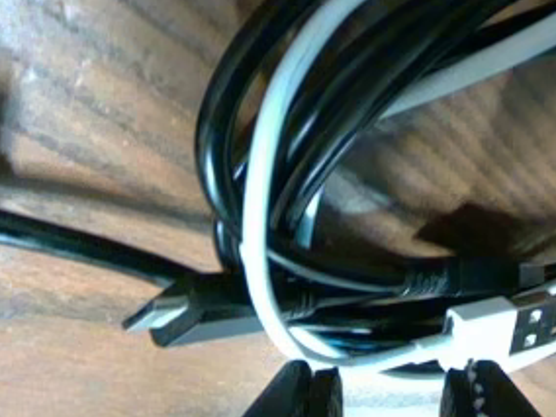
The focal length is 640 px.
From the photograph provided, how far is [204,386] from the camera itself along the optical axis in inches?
6.48

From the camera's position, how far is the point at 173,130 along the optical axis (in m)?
0.097

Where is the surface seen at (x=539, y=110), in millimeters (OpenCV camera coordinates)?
(47, -18, 109)

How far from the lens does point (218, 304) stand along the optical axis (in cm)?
11.0

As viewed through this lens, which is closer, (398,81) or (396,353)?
(398,81)

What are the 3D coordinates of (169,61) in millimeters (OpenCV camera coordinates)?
(-14, -20, 87)

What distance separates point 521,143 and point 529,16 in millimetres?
43

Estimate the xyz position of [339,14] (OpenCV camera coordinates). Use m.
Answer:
(0.008, -0.024, 0.076)

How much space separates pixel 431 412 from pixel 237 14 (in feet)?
0.585

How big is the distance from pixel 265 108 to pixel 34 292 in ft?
0.204

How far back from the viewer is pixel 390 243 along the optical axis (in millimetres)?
132

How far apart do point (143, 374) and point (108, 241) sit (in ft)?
0.171

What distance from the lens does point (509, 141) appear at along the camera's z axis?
0.375ft

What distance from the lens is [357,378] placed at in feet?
0.596

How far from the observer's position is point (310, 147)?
0.087 m

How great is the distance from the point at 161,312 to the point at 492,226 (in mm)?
71

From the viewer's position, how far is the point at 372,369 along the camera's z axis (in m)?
0.126

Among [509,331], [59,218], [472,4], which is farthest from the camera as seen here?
[509,331]

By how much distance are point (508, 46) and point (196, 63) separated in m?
0.042

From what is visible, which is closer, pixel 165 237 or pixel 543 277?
pixel 165 237

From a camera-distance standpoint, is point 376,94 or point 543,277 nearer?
point 376,94

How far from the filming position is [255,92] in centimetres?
9.1

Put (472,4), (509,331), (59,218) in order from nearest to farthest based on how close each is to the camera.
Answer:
(472,4) < (59,218) < (509,331)
